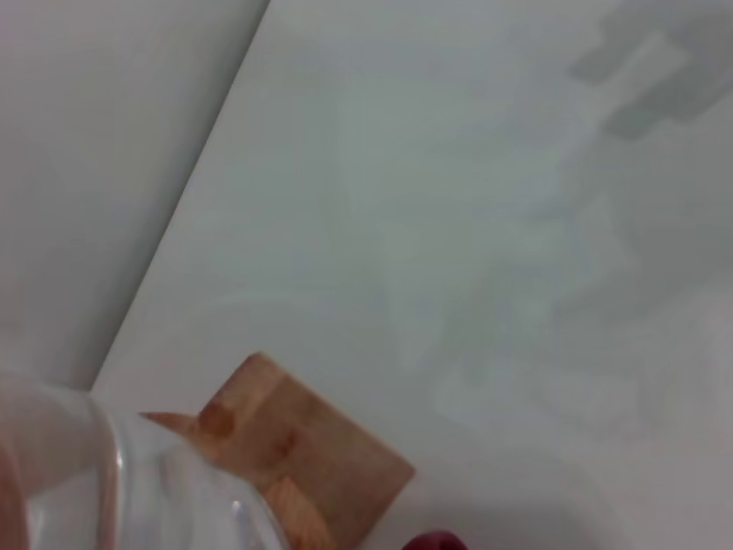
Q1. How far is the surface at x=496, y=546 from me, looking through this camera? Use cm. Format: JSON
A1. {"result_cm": 33.7}

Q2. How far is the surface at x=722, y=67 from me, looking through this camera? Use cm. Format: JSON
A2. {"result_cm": 38.3}

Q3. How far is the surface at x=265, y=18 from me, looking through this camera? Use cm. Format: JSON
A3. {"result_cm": 49.9}

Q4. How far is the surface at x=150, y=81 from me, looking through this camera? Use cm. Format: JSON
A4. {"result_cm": 44.3}

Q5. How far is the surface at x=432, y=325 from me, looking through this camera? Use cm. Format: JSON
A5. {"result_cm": 38.4}

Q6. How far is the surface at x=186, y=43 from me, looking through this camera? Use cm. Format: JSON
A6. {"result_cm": 46.1}

